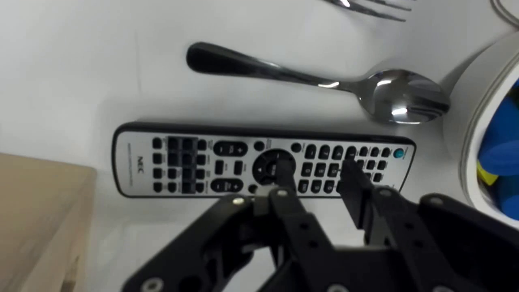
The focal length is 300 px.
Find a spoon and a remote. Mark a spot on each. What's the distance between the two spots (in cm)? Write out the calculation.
Spoon: pixel (399, 97), depth ~ 20.5 cm
Remote: pixel (247, 162), depth ~ 19.8 cm
Difference across the image ~ 11.3 cm
Depth difference = 20.5 - 19.8 = 0.7 cm
Total distance = sqrt(difference across the image**2 + depth difference**2) = sqrt(11.3**2 + 0.7**2) = 11.3 cm
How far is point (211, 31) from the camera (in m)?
0.177
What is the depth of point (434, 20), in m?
0.199
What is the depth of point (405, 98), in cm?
20.6
